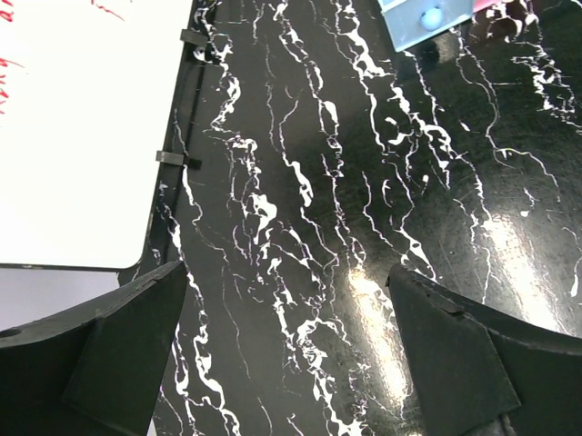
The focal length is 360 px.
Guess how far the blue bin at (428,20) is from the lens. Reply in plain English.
Roughly 30.9 centimetres.
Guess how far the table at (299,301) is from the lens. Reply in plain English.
Roughly 38.7 centimetres.
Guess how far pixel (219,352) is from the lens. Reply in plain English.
Roughly 42.1 centimetres.
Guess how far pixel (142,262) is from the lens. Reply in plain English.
Roughly 46.6 centimetres.
